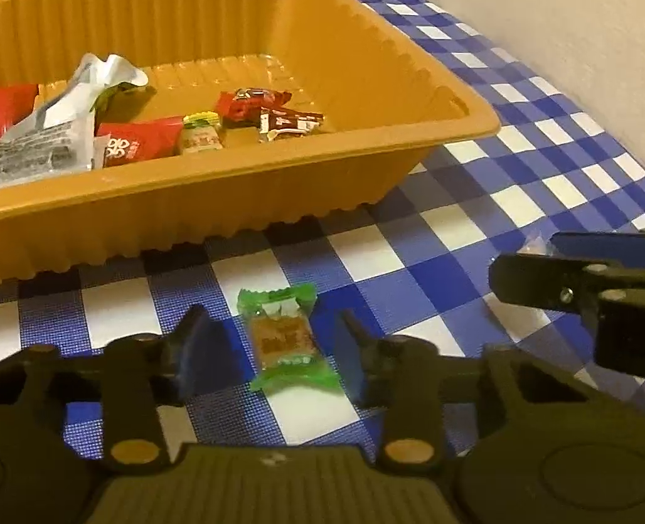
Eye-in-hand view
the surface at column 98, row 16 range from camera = 24.0 cm
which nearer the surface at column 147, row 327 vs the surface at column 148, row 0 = the surface at column 147, row 327
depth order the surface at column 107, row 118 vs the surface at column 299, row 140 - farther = the surface at column 107, row 118
